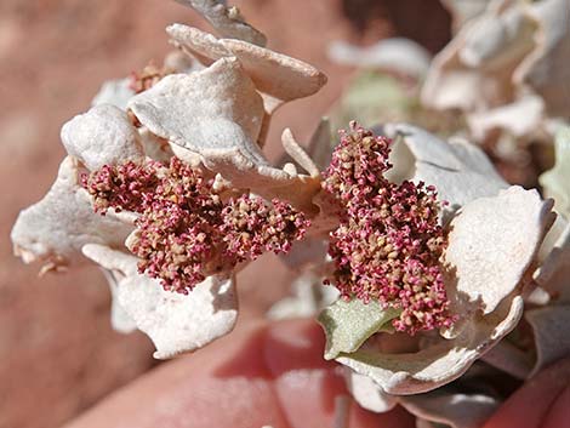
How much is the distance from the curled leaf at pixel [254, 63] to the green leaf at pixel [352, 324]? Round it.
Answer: About 1 in.
